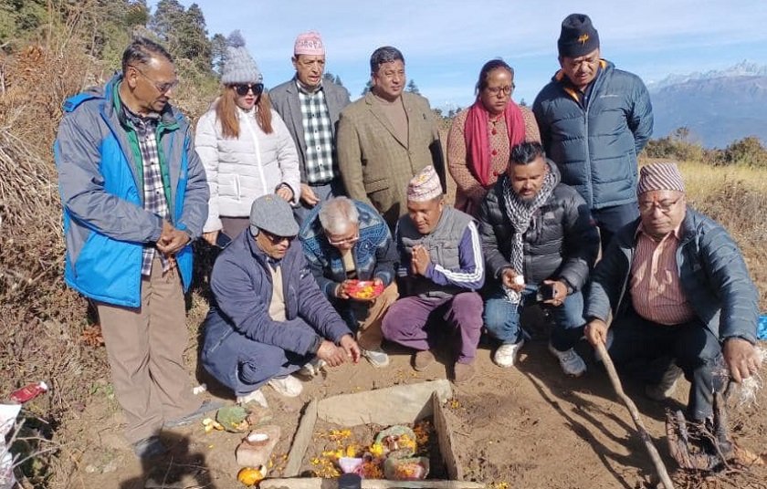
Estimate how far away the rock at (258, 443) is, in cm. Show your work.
Opposite edges: (267, 425), (246, 467)
True span ≈ 27.2 cm
Span in pixels = sqrt((267 - 246)^2 + (467 - 425)^2) = 47 px
Focal length ≈ 520 px
Distance = focal length * true span / span in pixels = 520 * 27.2 / 47 = 300.9 cm
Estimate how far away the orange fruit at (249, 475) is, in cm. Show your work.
Opposite edges: (237, 476), (265, 476)
True span ≈ 15.5 cm
Span in pixels = 265 - 237 = 28 px
Distance = focal length * true span / span in pixels = 520 * 15.5 / 28 = 287.9 cm
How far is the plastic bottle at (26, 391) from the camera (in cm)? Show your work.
Opposite edges: (10, 401), (47, 384)
True span ≈ 19.3 cm
Span in pixels = sqrt((47 - 10)^2 + (401 - 384)^2) = 41 px
Distance = focal length * true span / span in pixels = 520 * 19.3 / 41 = 244.8 cm
